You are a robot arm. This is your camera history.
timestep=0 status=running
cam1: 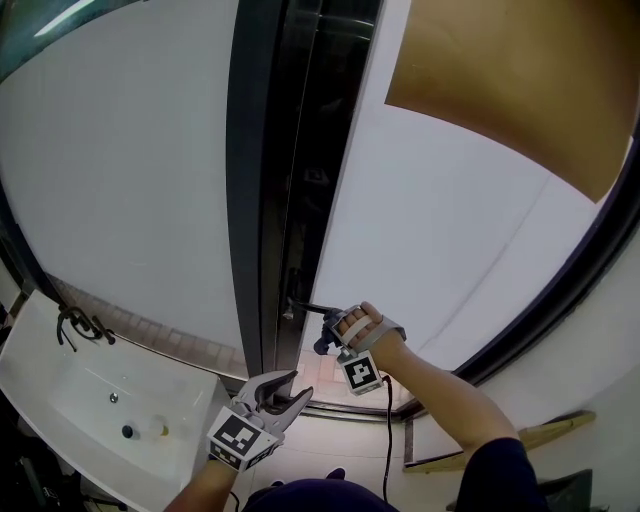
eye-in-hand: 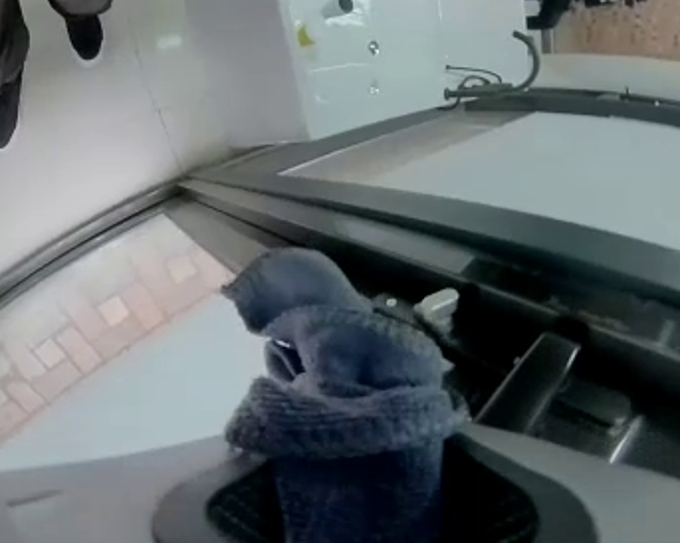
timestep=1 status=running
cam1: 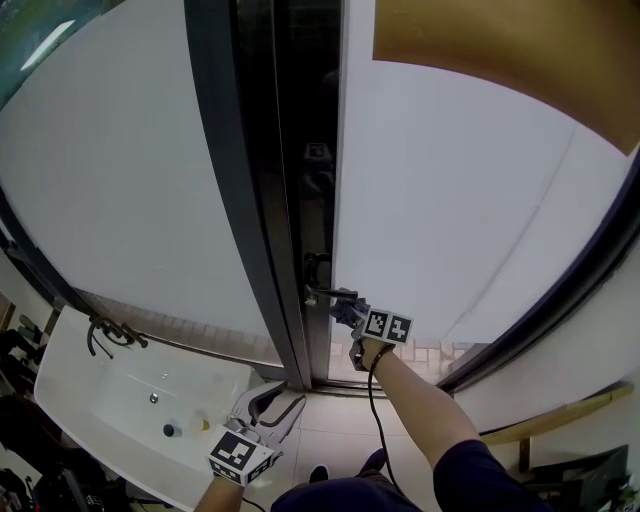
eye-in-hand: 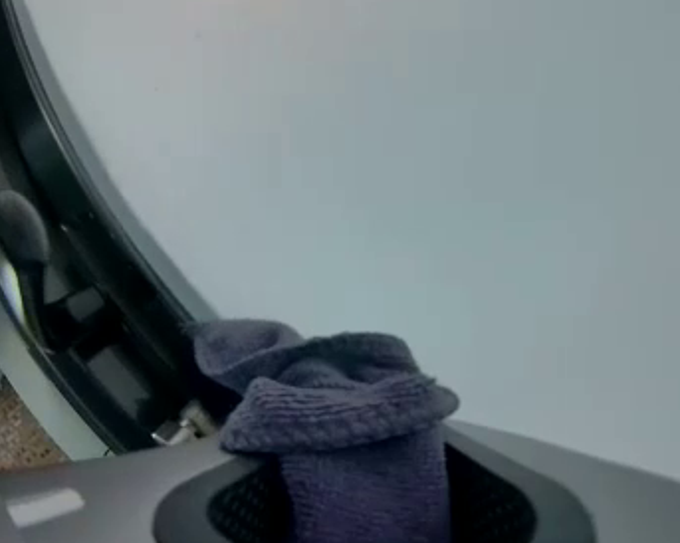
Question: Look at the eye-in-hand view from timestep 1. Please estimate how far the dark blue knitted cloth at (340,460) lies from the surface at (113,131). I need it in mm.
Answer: 170

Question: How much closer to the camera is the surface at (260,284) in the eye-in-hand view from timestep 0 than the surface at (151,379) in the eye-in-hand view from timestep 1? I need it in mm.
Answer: 57

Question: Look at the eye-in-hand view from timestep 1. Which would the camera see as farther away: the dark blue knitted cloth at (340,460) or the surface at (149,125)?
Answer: surface at (149,125)

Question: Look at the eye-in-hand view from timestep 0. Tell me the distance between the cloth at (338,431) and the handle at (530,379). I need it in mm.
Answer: 109

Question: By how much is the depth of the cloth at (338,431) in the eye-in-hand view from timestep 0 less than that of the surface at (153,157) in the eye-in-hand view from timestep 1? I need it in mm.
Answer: 41

